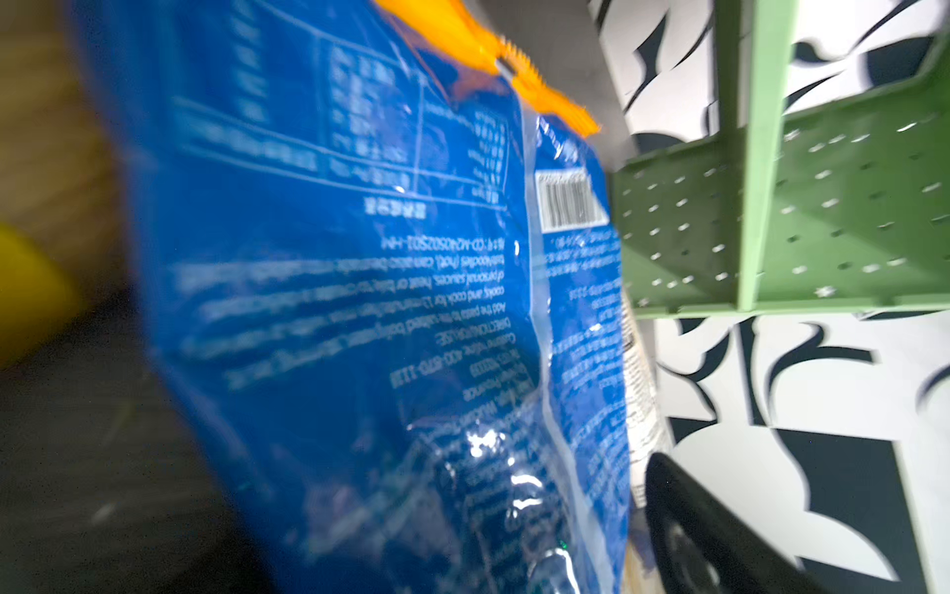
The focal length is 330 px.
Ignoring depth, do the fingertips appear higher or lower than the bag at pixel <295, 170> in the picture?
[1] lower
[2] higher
[1] lower
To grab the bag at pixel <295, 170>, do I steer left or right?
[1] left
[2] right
[1] left
